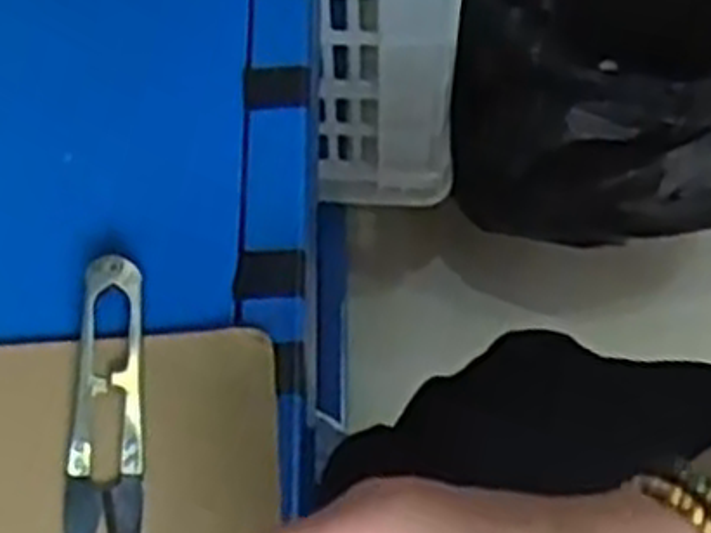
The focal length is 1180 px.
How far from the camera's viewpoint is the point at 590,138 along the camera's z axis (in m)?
0.850

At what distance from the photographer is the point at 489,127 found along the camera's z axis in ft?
2.916

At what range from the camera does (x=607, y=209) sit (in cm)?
90.6

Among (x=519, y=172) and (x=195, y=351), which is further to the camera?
(x=519, y=172)

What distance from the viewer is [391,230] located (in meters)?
1.113

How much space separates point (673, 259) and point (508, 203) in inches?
10.81

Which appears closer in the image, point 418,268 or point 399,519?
point 399,519

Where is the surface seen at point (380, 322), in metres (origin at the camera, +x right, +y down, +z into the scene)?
(0.022, 0.049, 1.056)

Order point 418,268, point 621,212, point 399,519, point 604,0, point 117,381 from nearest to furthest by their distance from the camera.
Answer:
point 399,519
point 117,381
point 621,212
point 604,0
point 418,268

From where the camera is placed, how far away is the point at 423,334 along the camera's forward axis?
1052 mm

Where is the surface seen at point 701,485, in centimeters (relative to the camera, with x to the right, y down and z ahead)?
(8.0, 5.1, 27.7)

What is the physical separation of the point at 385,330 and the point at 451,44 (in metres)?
0.321

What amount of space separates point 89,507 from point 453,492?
12.3 centimetres

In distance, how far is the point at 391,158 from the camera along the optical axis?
92.8 centimetres

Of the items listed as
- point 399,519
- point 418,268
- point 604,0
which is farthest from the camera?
point 418,268

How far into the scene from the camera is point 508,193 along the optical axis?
922mm

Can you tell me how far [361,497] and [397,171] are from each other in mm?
682

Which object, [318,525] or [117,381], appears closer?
[318,525]

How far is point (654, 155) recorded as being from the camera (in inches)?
33.50

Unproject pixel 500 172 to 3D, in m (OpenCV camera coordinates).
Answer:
(0.111, -0.072, 0.914)

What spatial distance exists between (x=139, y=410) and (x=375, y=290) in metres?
0.763

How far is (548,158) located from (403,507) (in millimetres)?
635

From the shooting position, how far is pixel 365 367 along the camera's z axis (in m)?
1.026
